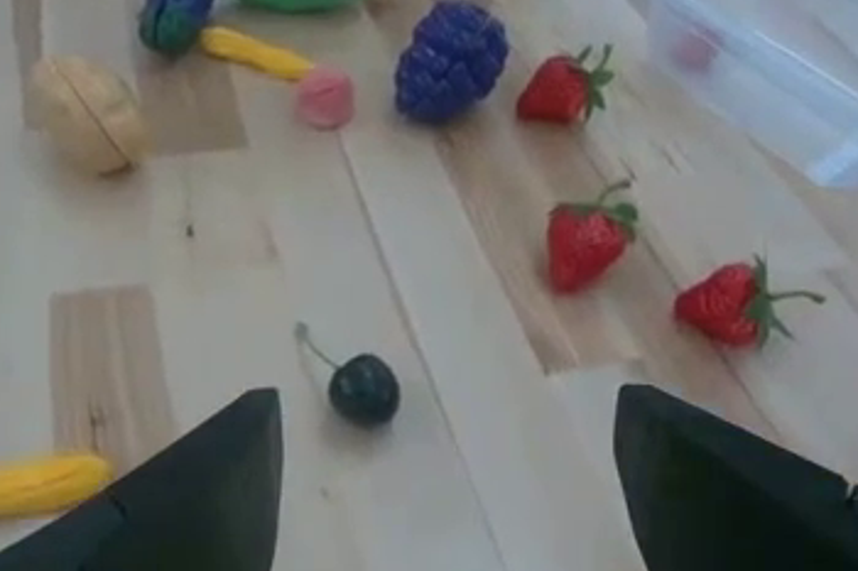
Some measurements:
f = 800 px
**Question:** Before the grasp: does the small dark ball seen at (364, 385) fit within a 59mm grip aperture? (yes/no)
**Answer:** yes

